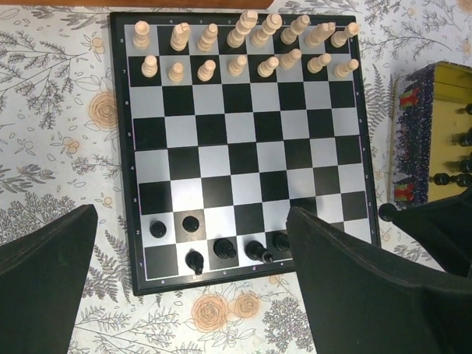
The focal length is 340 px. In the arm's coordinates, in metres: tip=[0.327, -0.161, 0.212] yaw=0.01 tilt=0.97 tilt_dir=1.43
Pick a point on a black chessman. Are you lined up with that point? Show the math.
Black chessman: pixel (257, 252)
Going straight down, the gripper lands at: (155, 204)
Error right in the picture: about 0.101 m
Error up in the picture: about -0.048 m
Picture right, in the arm's axes = (cos(yaw), sin(yaw)) = (cos(0.01), sin(0.01)) = (1.000, 0.010)
Picture up, in the arm's axes = (-sin(yaw), cos(yaw)) = (-0.010, 1.000)
Move = error right * picture right + error up * picture up = 0.101 * (1.000, 0.010) + (-0.048) * (-0.010, 1.000) = (0.101, -0.047) m
Target = tip + move = (0.327, -0.161) + (0.101, -0.047) = (0.428, -0.208) m
Distance to move = sqrt(0.101^2 + (-0.047)^2) = 0.111 m
Lined up (within 0.02 m)? 0.111 >= 0.02, so no
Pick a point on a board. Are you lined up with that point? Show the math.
Board: pixel (245, 147)
Going straight down, the gripper lands at: (155, 204)
Error right in the picture: about 0.093 m
Error up in the picture: about 0.060 m
Picture right, in the arm's axes = (cos(yaw), sin(yaw)) = (cos(0.01), sin(0.01)) = (1.000, 0.010)
Picture up, in the arm's axes = (-sin(yaw), cos(yaw)) = (-0.010, 1.000)
Move = error right * picture right + error up * picture up = 0.093 * (1.000, 0.010) + 0.060 * (-0.010, 1.000) = (0.092, 0.061) m
Target = tip + move = (0.327, -0.161) + (0.092, 0.061) = (0.419, -0.100) m
Distance to move = sqrt(0.092^2 + 0.061^2) = 0.110 m
Lined up (within 0.02 m)? 0.110 >= 0.02, so no
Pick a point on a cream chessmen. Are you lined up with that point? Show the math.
Cream chessmen: pixel (341, 35)
Going straight down, the gripper lands at: (155, 204)
Error right in the picture: about 0.202 m
Error up in the picture: about 0.188 m
Picture right, in the arm's axes = (cos(yaw), sin(yaw)) = (cos(0.01), sin(0.01)) = (1.000, 0.010)
Picture up, in the arm's axes = (-sin(yaw), cos(yaw)) = (-0.010, 1.000)
Move = error right * picture right + error up * picture up = 0.202 * (1.000, 0.010) + 0.188 * (-0.010, 1.000) = (0.200, 0.190) m
Target = tip + move = (0.327, -0.161) + (0.200, 0.190) = (0.527, 0.029) m
Distance to move = sqrt(0.200^2 + 0.190^2) = 0.276 m
Lined up (within 0.02 m)? 0.276 >= 0.02, so no
